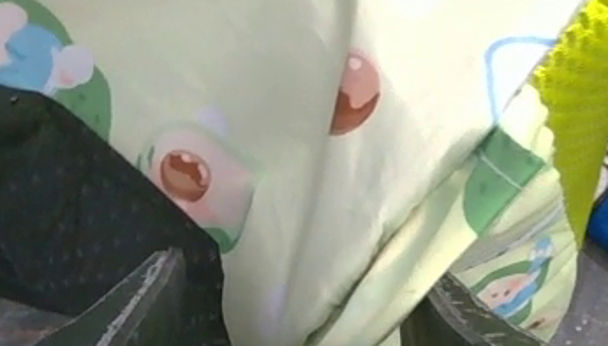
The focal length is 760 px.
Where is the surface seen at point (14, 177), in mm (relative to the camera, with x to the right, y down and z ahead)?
(-75, 1, 197)

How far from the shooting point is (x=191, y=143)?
0.17 m

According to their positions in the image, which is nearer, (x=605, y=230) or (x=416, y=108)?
(x=416, y=108)

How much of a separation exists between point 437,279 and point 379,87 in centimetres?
3.5

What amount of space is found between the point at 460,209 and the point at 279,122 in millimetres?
45

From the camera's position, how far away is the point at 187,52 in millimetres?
164

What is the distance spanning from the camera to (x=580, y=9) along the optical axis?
140mm

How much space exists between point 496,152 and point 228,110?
0.06m

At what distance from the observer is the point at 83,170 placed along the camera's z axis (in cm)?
19.1

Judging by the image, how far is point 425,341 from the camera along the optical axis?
0.12 meters

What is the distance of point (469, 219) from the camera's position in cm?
12.5

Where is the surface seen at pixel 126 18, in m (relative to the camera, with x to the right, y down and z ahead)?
(-0.039, -0.034, 0.165)

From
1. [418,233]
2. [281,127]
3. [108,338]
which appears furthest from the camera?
[281,127]

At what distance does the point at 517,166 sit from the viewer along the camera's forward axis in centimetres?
12.5

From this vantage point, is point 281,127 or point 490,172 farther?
point 281,127

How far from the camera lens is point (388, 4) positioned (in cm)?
14.0

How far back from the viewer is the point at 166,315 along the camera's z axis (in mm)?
124

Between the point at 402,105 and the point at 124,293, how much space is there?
5.5 cm

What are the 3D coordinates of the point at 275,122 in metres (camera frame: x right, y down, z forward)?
(-0.006, -0.010, 0.154)

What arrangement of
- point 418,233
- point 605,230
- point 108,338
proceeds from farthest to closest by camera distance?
point 605,230
point 418,233
point 108,338

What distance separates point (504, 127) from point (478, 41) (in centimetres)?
1.8

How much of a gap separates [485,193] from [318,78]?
40 millimetres

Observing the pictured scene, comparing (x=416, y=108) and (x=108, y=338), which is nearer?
(x=108, y=338)
